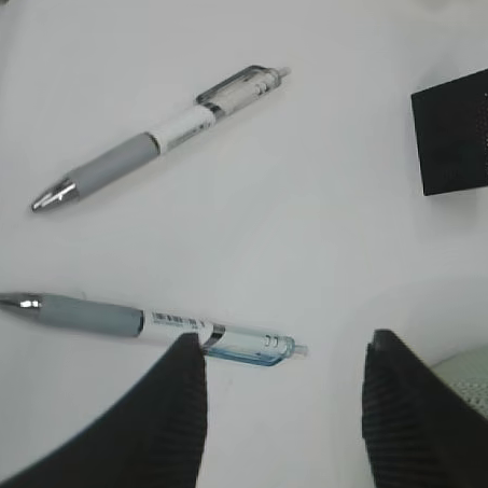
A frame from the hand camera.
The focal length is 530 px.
Along the approach axis only, how far from the fingertips to the blue-barrelled pen near (141, 319) in millimeters? Roughly is fine.
83 mm

Would you say the blue-barrelled pen near (141, 319) is left or right of the gripper?
left

